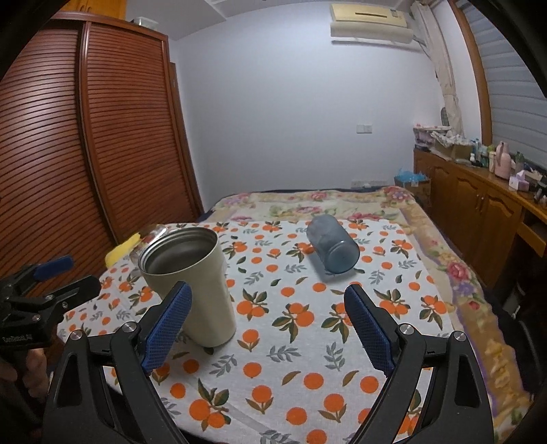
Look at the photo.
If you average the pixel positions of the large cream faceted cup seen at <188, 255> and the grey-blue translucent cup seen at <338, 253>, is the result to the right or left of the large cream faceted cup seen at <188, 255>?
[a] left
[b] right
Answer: [b] right
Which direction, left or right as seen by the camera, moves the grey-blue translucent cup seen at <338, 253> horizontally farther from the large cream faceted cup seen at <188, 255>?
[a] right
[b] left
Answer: [a] right
